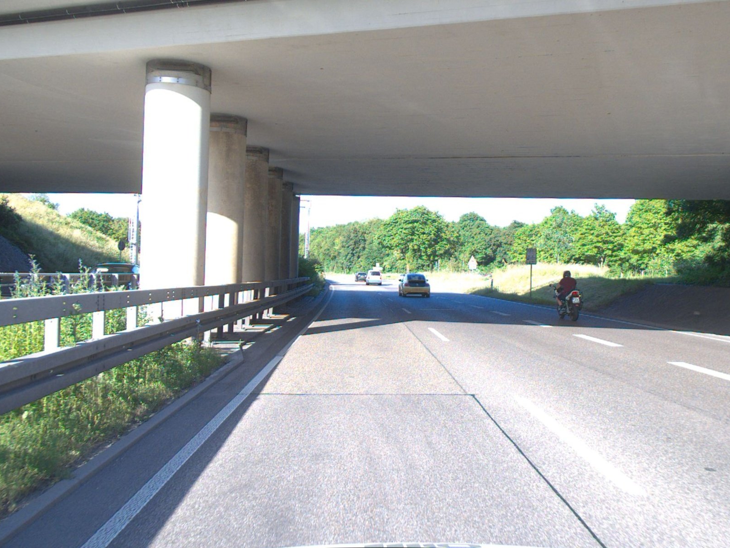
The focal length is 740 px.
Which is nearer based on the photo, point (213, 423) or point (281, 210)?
point (213, 423)

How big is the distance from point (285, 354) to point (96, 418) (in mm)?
7729

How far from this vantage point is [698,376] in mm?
11686

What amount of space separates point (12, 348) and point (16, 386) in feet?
9.07

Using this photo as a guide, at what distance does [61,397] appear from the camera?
22.6 ft

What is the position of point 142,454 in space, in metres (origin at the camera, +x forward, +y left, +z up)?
(6.40, 1.92, -1.48)

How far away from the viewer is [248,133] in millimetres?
22216

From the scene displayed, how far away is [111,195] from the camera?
48033 millimetres

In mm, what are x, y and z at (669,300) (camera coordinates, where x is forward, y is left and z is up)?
(32821, -13693, -1135)

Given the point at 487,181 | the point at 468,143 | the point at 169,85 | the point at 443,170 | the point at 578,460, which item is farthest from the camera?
the point at 487,181

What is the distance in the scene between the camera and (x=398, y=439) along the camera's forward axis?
6.98 meters

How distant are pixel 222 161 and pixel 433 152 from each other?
748cm

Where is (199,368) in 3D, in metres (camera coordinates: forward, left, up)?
(10.33, 2.30, -1.26)

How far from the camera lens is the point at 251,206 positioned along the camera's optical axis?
2508cm

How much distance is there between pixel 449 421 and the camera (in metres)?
7.82

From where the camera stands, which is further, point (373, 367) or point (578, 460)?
point (373, 367)

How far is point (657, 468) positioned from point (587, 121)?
13.5 meters

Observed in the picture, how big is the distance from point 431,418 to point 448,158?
1819cm

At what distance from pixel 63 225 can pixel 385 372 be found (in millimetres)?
68716

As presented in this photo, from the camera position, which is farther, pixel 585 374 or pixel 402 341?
pixel 402 341

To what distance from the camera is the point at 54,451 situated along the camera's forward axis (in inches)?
217

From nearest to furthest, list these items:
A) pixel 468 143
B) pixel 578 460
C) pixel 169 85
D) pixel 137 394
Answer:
1. pixel 578 460
2. pixel 137 394
3. pixel 169 85
4. pixel 468 143

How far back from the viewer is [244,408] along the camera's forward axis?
8.67m
